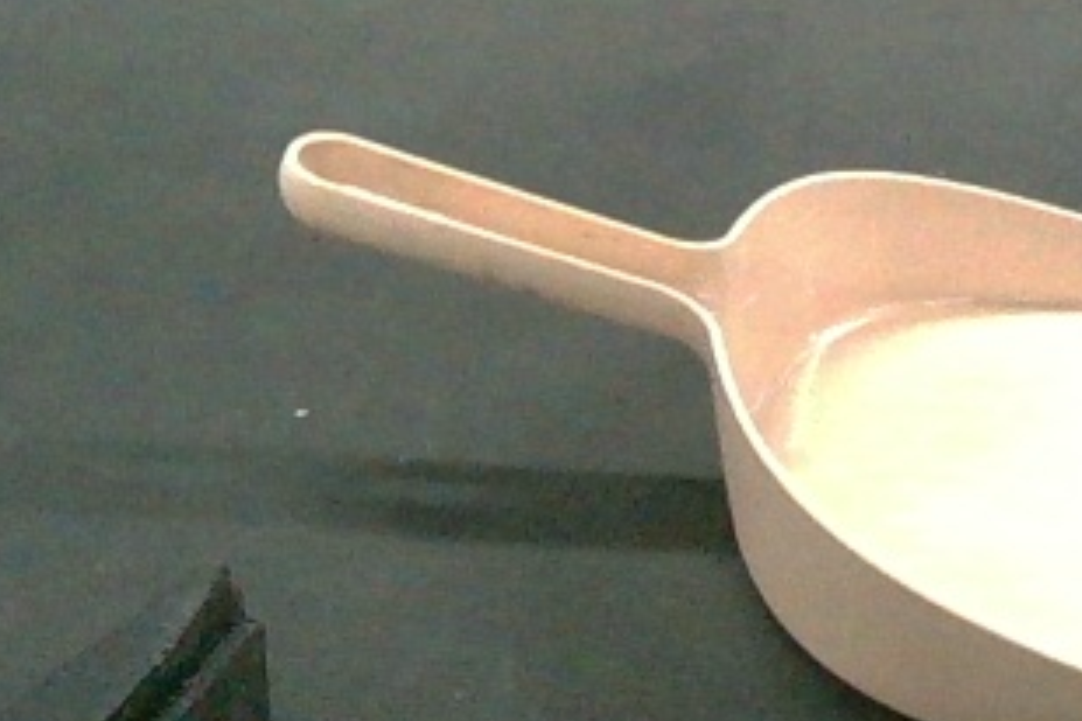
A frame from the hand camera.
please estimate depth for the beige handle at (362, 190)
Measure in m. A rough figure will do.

Somewhere near 0.38 metres.

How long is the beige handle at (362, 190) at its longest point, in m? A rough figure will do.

It's 0.12 metres long.

